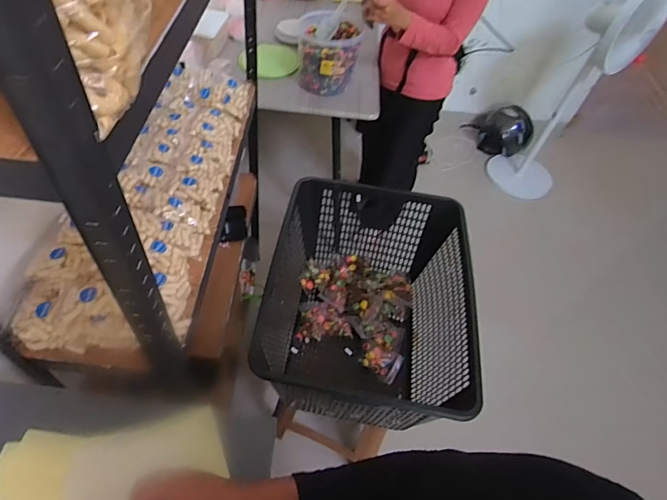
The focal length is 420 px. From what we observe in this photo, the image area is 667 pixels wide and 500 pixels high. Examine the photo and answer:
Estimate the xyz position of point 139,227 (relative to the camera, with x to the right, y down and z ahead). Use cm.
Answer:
(-34.6, -4.1, 71.7)

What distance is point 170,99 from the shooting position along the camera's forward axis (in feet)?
3.209

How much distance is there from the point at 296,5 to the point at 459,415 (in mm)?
1539

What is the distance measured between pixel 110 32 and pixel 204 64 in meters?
1.073

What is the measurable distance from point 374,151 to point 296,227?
0.724 metres

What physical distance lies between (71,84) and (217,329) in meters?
0.945

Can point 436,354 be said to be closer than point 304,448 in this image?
Yes

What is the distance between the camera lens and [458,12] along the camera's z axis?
47.35 inches

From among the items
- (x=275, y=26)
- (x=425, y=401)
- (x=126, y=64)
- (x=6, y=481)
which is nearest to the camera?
(x=126, y=64)

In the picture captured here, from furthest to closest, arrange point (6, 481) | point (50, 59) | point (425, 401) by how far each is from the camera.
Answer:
point (425, 401) → point (6, 481) → point (50, 59)

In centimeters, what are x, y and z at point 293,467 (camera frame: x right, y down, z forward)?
(-11.8, 63.0, 121.7)

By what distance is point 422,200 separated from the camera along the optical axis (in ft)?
3.544

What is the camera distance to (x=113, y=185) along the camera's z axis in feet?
1.228

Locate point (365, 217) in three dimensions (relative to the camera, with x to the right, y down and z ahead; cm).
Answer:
(10.4, -11.2, 148.0)

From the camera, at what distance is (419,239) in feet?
3.682

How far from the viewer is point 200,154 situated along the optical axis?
0.891 m

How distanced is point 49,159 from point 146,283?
208 mm

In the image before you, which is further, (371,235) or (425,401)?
(371,235)

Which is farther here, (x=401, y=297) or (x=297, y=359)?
(x=401, y=297)

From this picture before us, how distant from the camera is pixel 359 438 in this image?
122.2cm

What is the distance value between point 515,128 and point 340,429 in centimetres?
154.0

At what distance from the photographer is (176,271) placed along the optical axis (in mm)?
730

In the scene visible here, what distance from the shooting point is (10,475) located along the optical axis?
50.5 cm
